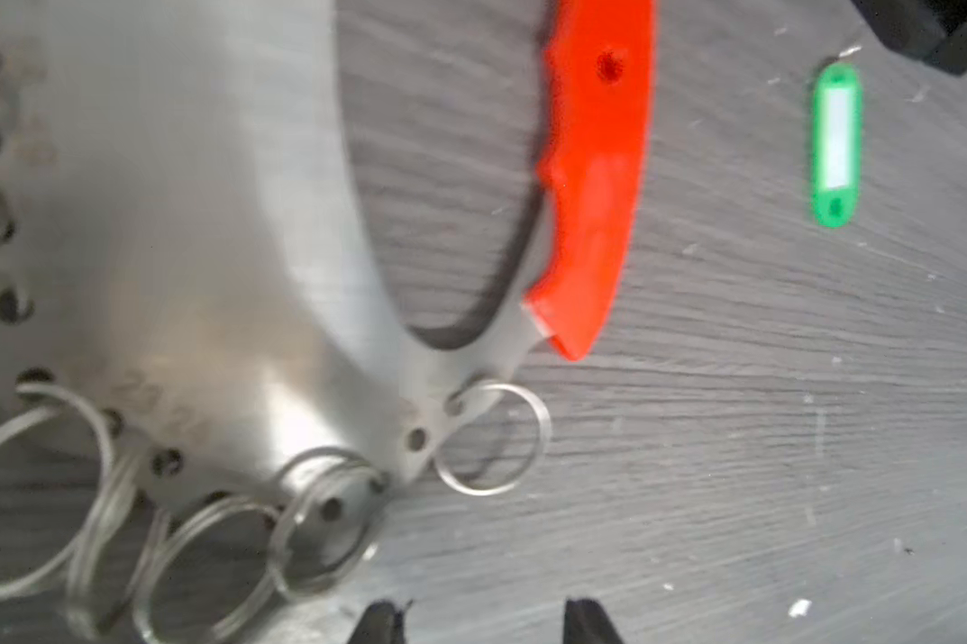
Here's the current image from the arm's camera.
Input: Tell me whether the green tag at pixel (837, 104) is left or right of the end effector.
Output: Right.
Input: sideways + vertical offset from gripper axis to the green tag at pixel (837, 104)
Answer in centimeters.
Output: Right 11.8 cm; up 5.1 cm.
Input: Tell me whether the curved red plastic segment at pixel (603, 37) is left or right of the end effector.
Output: Right.
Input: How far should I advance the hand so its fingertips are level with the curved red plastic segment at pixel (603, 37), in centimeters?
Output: 7.5 cm.
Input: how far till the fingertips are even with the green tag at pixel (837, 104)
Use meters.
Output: 0.136 m.
